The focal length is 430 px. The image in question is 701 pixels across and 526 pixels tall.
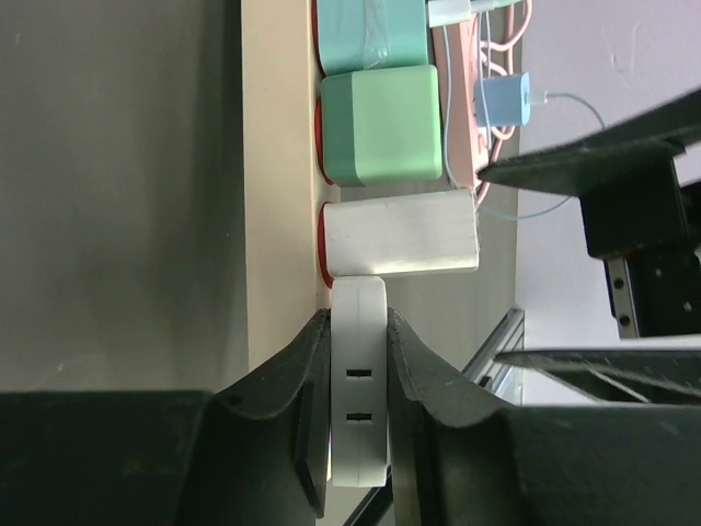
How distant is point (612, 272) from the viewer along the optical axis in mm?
234

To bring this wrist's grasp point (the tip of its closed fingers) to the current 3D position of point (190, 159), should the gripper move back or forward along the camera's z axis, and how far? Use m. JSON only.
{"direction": "forward", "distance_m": 0.035}

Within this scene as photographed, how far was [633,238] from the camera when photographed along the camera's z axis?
0.219 meters

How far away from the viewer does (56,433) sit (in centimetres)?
3.2

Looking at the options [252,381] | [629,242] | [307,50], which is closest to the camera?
[252,381]

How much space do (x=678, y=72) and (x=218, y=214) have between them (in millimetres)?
647

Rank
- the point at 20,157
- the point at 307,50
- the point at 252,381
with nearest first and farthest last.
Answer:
the point at 252,381, the point at 20,157, the point at 307,50

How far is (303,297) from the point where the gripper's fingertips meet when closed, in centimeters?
2.2

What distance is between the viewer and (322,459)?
115 millimetres

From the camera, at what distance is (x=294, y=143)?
0.517 ft

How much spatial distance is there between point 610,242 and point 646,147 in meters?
0.058

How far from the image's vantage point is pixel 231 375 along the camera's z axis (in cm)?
21.7

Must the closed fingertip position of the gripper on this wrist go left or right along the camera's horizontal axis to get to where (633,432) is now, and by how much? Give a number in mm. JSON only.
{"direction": "right", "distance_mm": 20}

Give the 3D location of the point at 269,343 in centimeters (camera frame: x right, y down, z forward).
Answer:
(-3.2, 3.0, 15.8)

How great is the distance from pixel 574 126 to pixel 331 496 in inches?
24.02

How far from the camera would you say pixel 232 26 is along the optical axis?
7.72 inches

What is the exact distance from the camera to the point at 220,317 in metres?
0.207

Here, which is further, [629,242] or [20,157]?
[629,242]

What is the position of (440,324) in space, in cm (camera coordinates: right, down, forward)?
(8.8, 6.4, 44.6)

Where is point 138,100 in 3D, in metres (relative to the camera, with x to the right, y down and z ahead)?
(-0.084, -0.063, 0.163)

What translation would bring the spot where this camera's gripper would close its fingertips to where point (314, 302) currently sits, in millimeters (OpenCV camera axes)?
(-16, -5, 6)

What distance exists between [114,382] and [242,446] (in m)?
0.148

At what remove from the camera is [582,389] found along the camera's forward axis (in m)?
0.213

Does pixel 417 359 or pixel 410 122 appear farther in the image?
pixel 410 122

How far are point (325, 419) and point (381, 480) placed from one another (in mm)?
24

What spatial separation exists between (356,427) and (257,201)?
0.088m

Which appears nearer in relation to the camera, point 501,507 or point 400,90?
point 501,507
